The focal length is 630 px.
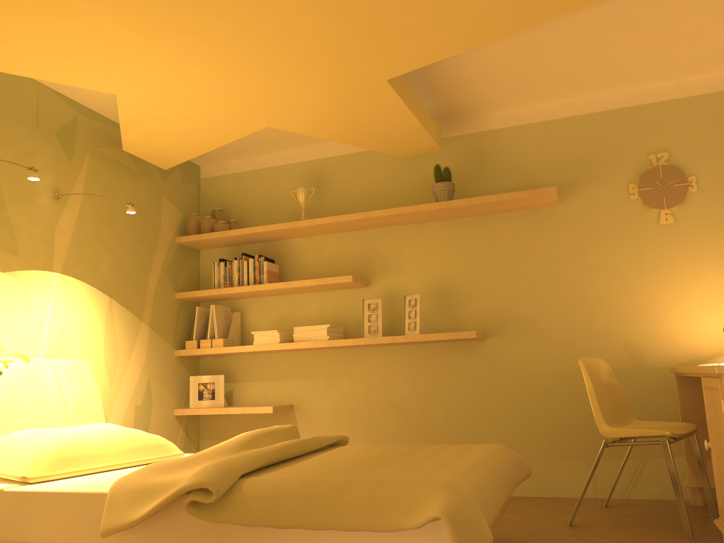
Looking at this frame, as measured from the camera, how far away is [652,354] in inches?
141

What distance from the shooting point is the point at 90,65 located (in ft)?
9.19

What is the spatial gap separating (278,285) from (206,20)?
1.97 metres

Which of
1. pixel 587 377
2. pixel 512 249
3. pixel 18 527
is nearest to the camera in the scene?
pixel 18 527

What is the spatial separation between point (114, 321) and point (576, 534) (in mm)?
2798

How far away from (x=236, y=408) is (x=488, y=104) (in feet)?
8.33

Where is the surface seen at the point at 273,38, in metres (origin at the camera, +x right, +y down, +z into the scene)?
(-0.37, -0.98, 2.64)

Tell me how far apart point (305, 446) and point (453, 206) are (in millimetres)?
1853

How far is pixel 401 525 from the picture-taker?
1702mm

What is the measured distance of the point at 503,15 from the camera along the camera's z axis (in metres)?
2.55

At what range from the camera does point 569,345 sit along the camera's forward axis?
375 centimetres

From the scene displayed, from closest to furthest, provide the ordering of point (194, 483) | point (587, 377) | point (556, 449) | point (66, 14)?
1. point (194, 483)
2. point (66, 14)
3. point (587, 377)
4. point (556, 449)

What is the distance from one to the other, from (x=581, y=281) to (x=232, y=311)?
2.41 m

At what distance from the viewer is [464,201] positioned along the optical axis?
3.79 metres

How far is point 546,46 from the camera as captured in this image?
328 cm

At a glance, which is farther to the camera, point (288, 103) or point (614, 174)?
point (614, 174)

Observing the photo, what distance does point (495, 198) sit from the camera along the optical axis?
3.73 m

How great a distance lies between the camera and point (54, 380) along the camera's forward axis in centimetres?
320

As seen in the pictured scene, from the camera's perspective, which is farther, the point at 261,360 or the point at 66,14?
the point at 261,360

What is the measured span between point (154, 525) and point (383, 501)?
80cm

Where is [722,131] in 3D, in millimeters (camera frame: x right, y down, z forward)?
(2093, -810, 3636)

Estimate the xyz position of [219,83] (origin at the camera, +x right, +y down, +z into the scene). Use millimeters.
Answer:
(-686, -904, 3021)

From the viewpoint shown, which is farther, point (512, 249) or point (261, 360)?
point (261, 360)
